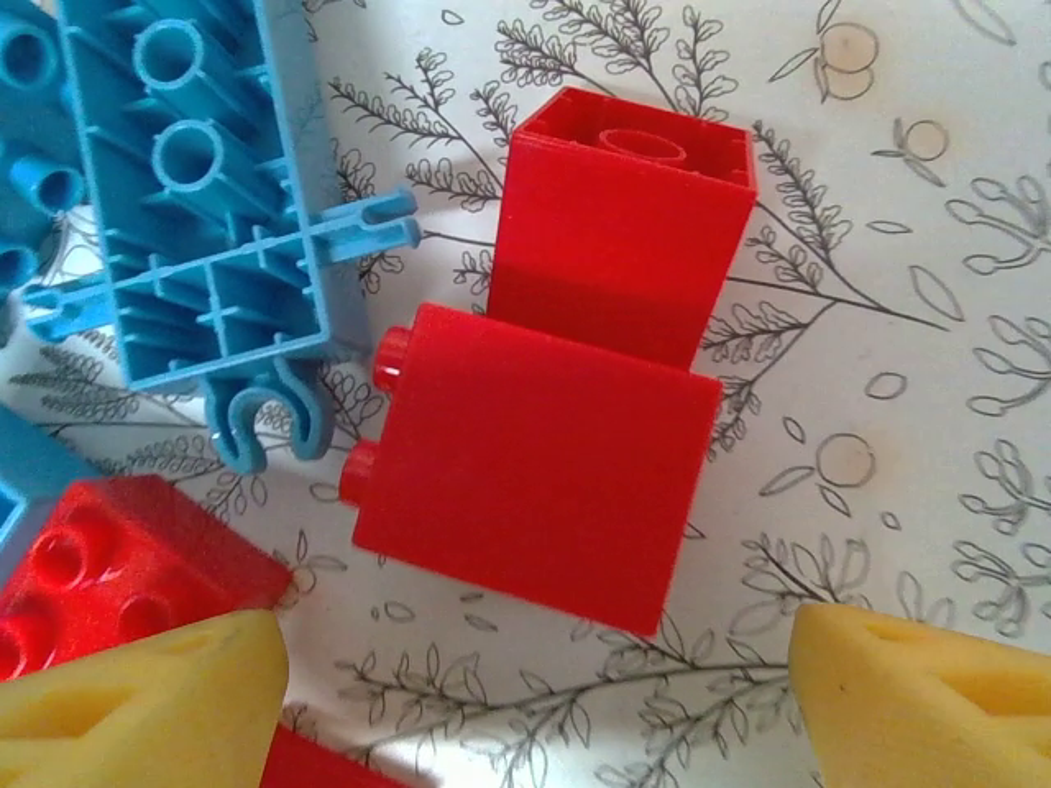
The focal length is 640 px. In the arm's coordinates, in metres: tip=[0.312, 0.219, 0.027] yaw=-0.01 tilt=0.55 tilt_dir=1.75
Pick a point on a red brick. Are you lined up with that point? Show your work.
Red brick: pixel (534, 468)
Going straight down, the gripper lands at: (546, 616)
Error right in the picture ≈ 0.002 m
Error up in the picture ≈ 0.024 m
Picture right, in the arm's axes = (cos(yaw), sin(yaw)) = (cos(-0.01), sin(-0.01)) = (1.000, -0.010)
Picture up, in the arm's axes = (-sin(yaw), cos(yaw)) = (0.010, 1.000)
Move = error right × picture right + error up × picture up = 0.002 × (1.000, -0.010) + 0.024 × (0.010, 1.000) = (0.002, 0.024) m
Goal = tip + move = (0.312, 0.219) + (0.002, 0.024) = (0.314, 0.243) m
Distance to move = √(0.002² + 0.024²) = 0.024 m
Lined up (within 0.02 m)? 0.024 ≥ 0.02, so no
